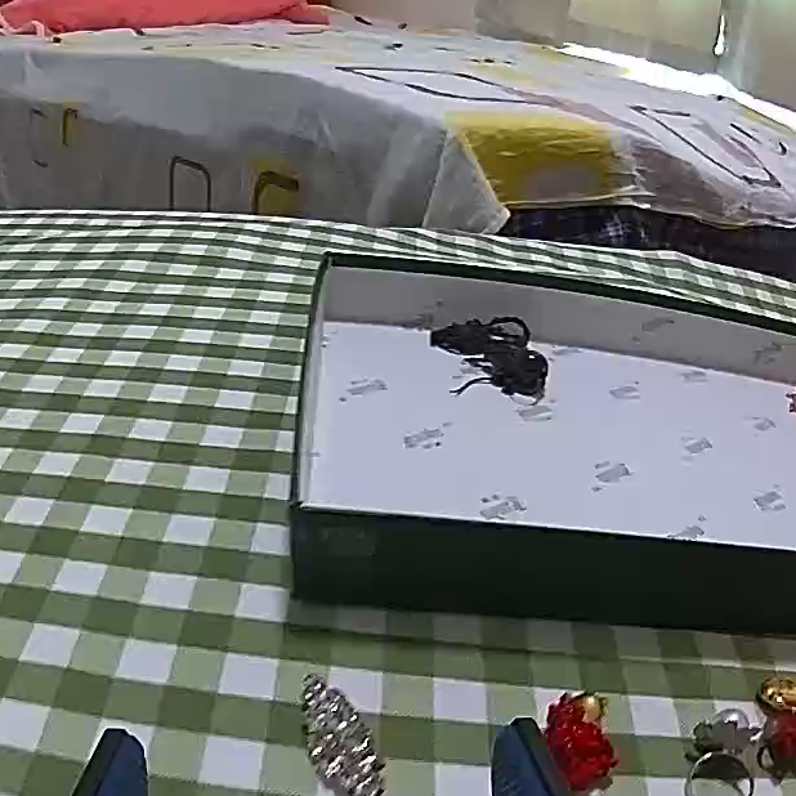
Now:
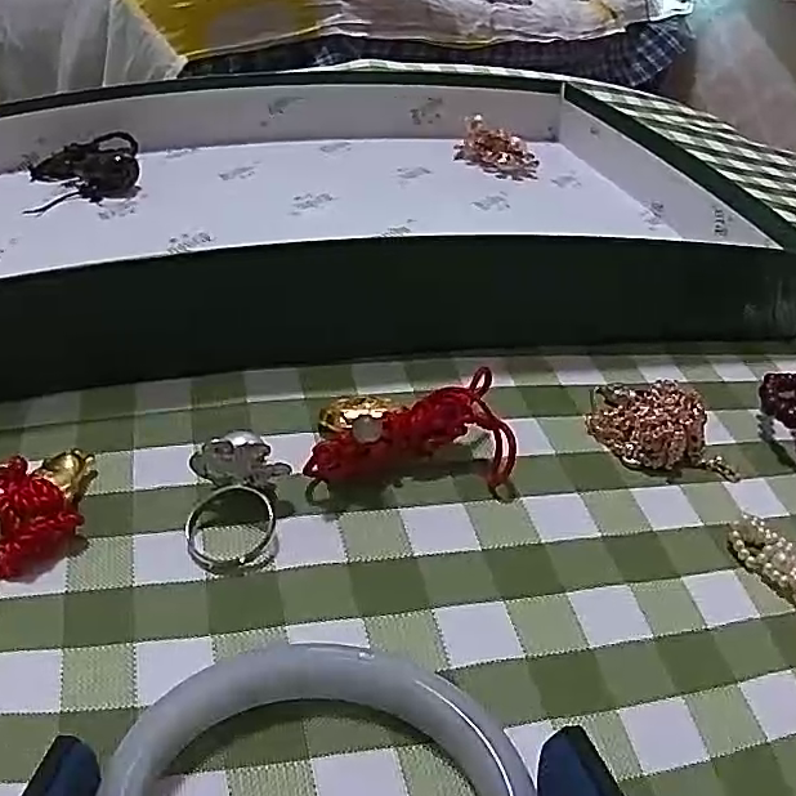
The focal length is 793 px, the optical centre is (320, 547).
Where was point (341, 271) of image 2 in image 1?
[792, 572]
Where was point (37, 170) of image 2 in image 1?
[437, 335]
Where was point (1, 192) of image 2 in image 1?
[409, 353]
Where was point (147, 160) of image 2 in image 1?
[545, 357]
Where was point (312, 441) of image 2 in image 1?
[757, 713]
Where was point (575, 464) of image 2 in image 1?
out of view
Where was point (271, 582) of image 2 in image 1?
out of view
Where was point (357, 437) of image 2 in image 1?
out of view
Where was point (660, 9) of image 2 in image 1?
out of view
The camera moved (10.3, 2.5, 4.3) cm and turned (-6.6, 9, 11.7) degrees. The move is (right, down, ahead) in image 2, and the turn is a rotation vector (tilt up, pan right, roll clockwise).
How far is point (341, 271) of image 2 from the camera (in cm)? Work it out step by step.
Same point in image 1: (792, 572)
Lens distortion: too large to triangulate
Estimated depth ≈ 19.1 cm
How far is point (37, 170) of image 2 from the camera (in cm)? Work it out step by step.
Same point in image 1: (437, 335)
Lens distortion: too large to triangulate
Estimated depth ≈ 31.4 cm
